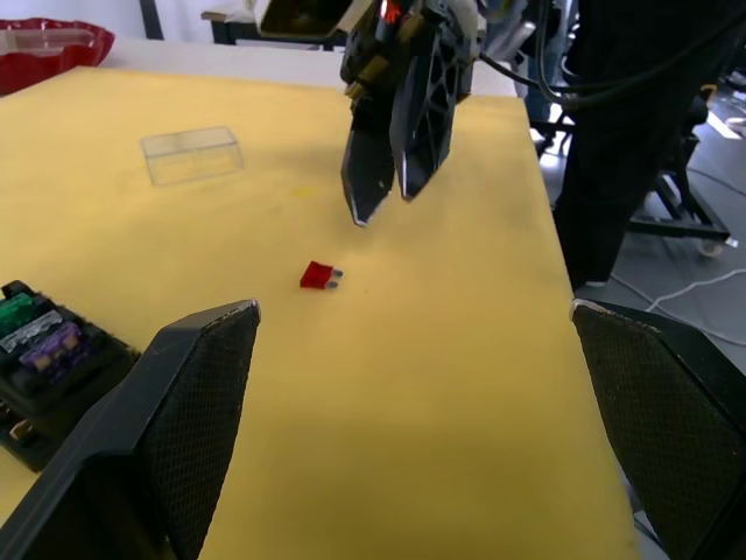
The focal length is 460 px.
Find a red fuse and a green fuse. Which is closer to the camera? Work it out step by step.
Red fuse: at (319, 274), depth ~ 24.1 cm
Green fuse: at (19, 309), depth ~ 17.4 cm
Depths: 17.4 < 24.1
Closer to the camera: green fuse
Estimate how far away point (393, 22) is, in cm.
21.7
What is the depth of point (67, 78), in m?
0.539
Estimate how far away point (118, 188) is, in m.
0.319
